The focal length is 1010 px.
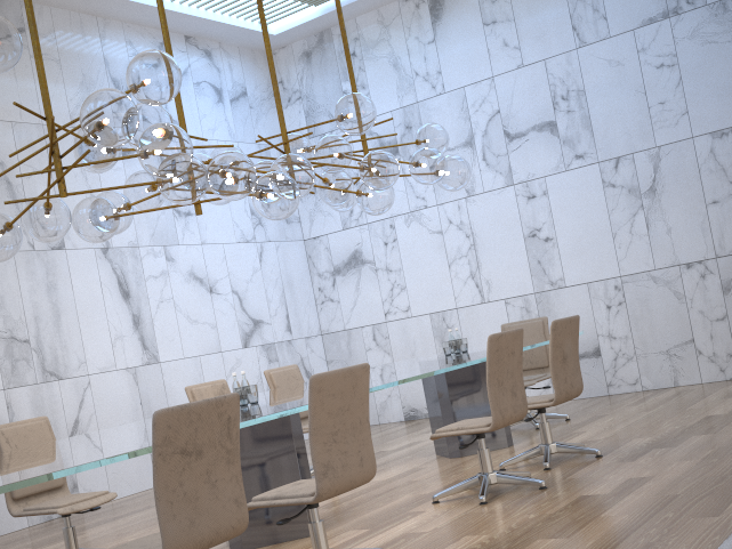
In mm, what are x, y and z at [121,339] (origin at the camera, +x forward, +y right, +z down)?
(10196, -2488, 662)

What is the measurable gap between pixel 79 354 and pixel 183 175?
4.83 metres

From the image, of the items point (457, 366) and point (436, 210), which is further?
point (436, 210)

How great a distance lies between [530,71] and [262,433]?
22.2 feet

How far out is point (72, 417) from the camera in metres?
9.47

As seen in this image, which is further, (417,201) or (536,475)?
(417,201)

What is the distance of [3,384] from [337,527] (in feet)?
13.7

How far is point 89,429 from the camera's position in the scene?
962cm

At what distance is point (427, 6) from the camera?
12.1 metres

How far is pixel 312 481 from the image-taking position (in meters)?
5.00

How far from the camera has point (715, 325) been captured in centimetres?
1050

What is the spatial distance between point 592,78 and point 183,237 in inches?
188

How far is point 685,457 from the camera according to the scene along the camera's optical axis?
6426mm

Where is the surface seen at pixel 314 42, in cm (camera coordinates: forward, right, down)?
(1295, -66, -292)

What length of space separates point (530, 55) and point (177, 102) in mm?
6121

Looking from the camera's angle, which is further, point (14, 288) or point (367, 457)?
point (14, 288)

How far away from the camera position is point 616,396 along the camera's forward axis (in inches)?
428

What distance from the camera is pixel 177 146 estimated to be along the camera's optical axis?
5.05 meters

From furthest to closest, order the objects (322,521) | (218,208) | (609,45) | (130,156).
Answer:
(218,208), (609,45), (130,156), (322,521)

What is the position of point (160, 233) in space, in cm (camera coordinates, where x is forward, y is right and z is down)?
(1098, -224, -45)

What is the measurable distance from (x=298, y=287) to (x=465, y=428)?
22.5 feet

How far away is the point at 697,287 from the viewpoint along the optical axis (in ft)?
34.7

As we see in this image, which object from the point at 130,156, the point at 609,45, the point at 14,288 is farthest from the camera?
the point at 609,45
